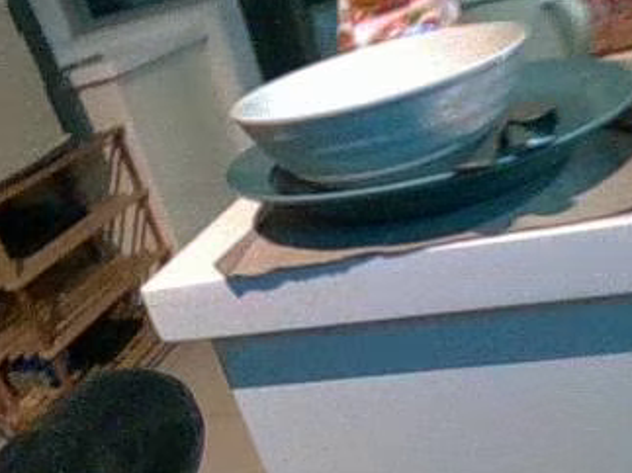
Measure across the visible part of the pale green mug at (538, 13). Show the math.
Physical size ~ 8.7 cm
Edge pixels: (462, 20), (587, 9)
Apparent size = sqrt((587 - 462)**2 + (20 - 9)**2) = 125 px
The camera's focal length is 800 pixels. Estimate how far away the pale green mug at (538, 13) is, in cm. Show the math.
Distance = focal length * physical size / apparent size = 800 * 8.7 / 125 = 55.7 cm
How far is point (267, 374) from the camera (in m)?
0.448
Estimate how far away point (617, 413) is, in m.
0.408
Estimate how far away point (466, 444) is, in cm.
44.3
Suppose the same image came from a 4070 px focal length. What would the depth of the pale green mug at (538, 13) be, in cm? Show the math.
Distance = focal length * physical size / apparent size = 4070 * 8.7 / 125 = 283.3 cm
